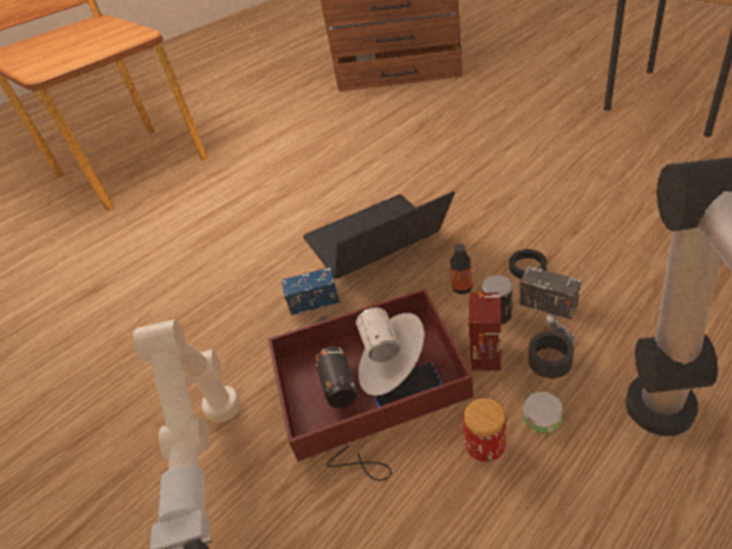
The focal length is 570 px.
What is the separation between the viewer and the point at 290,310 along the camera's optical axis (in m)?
1.532

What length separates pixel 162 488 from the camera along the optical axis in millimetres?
971

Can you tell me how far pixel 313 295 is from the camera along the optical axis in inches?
59.56

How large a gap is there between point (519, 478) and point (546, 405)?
0.536 feet

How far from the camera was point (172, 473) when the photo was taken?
97.6cm

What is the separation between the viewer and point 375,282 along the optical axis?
158.7 cm

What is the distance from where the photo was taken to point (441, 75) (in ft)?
7.999

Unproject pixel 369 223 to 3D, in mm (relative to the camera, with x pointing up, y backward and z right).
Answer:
(156, -1768, 14)

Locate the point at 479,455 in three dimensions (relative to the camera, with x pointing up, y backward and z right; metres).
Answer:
(-0.361, -1.120, 0.227)

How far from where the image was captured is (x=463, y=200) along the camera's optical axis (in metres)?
1.801

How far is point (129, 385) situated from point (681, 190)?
128.7cm

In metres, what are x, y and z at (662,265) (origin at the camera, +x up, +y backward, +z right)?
(0.025, -1.452, 0.797)

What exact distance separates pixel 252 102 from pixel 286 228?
972 millimetres

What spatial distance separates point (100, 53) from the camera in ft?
6.126

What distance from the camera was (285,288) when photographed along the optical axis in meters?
1.516
